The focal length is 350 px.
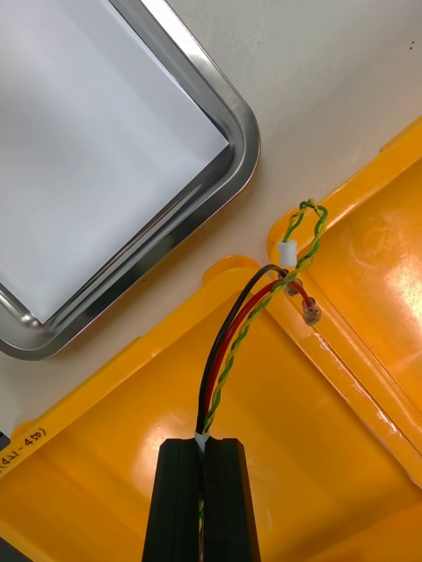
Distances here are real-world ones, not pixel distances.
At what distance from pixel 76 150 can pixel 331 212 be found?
0.18 meters

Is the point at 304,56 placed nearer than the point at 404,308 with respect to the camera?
Yes

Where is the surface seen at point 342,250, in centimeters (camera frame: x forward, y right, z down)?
(27.0, 10.8, -2.3)

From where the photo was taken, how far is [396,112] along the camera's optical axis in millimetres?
242

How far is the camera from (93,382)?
23.8 cm

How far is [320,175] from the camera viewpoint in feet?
0.84

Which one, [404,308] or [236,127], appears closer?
[236,127]

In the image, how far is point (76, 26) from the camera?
0.23 metres

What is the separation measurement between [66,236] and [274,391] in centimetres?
22.0

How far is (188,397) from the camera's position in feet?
1.03

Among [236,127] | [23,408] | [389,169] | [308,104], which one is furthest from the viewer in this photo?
[23,408]

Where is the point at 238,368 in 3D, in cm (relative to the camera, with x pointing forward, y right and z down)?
(30.3, 3.1, 7.6)

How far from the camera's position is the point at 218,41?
0.23 meters

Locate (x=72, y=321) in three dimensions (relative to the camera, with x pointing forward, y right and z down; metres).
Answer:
(0.262, -0.099, 0.031)

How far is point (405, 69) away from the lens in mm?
234

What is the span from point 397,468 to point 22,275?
0.39 m

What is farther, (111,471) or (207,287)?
(111,471)

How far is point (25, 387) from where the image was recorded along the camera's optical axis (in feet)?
1.05

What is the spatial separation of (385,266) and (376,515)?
26.3 centimetres

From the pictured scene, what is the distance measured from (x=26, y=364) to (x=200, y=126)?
25.3 cm

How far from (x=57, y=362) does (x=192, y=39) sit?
27.1 cm

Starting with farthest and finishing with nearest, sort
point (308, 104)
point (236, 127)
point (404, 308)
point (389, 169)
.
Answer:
point (404, 308) → point (308, 104) → point (236, 127) → point (389, 169)

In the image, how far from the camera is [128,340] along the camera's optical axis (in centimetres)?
30.0
